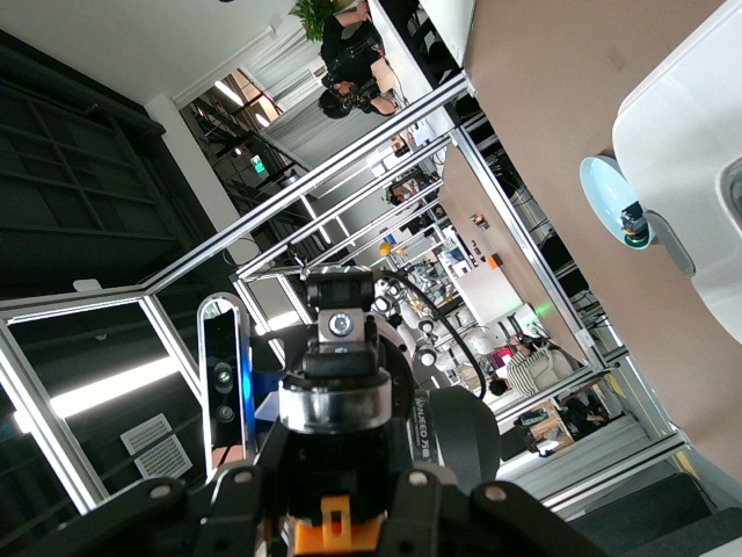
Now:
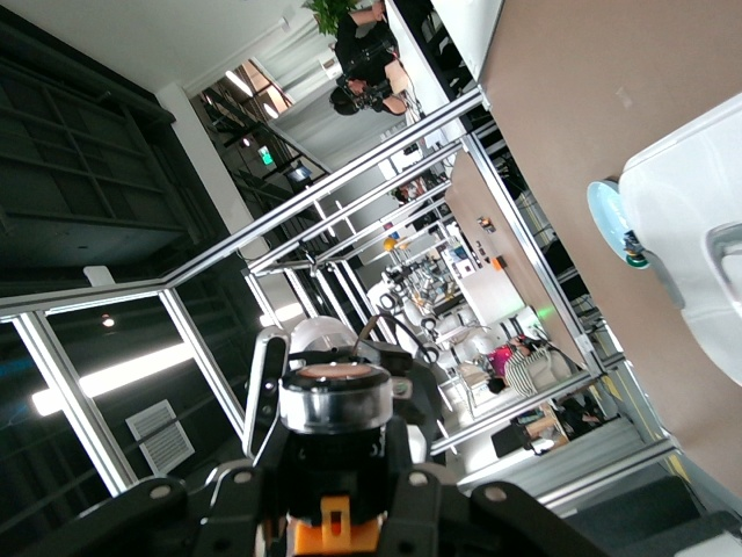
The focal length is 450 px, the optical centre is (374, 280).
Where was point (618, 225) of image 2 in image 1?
[614, 204]
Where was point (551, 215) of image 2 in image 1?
[544, 203]
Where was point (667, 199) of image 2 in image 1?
[669, 139]
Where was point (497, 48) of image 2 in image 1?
[479, 26]
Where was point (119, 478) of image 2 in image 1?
[91, 496]
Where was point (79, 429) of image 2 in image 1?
[46, 444]
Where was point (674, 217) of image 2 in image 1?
[678, 161]
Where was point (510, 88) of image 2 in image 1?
[495, 69]
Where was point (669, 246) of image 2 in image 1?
[673, 200]
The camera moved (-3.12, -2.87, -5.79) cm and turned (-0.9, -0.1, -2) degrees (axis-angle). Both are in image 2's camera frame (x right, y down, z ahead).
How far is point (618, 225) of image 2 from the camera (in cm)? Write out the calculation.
Match in image 1: (614, 204)
Lens distortion: small
Corrected for the turn = (614, 204) rotated by (0.9, 0.1, 2) degrees = (618, 205)
Disparity in y = 205 − 225 = -20 px
Pixels from centre = 205 − 280 = -75 px
Depth = (focal length × move down − pixels from centre × move ahead) ÷ disparity = (450 × (-2.87) − (-75) × (-5.79)) ÷ (-20) = (-1291.5 − 434.25) ÷ (-20) = -1725.75 ÷ (-20) = 86.3 cm
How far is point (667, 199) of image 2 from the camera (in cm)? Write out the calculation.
Match in image 1: (669, 139)
Lens distortion: small
Corrected for the turn = (669, 139) rotated by (0.9, 0.1, 2) degrees = (676, 142)
Disparity in y = 142 − 199 = -57 px
Pixels from centre = 142 − 280 = -138 px
Depth = (focal length × move down − pixels from centre × move ahead) ÷ disparity = (450 × (-2.87) − (-138) × (-5.79)) ÷ (-57) = (-1291.5 − 799.02) ÷ (-57) = -2090.52 ÷ (-57) = 36.7 cm
